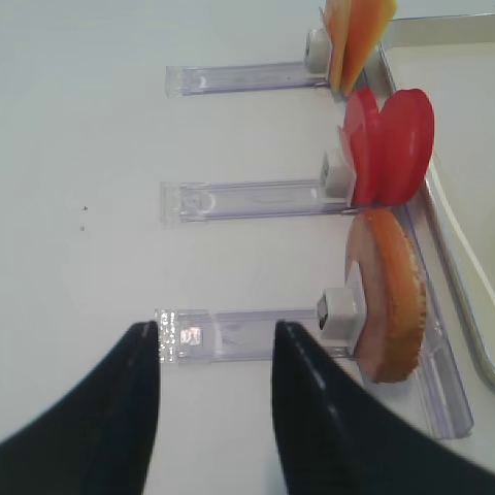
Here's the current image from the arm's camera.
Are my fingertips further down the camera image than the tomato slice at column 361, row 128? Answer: yes
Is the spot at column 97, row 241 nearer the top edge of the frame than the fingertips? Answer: yes
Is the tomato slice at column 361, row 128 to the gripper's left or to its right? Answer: right
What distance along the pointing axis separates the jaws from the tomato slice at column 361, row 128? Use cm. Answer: about 23cm
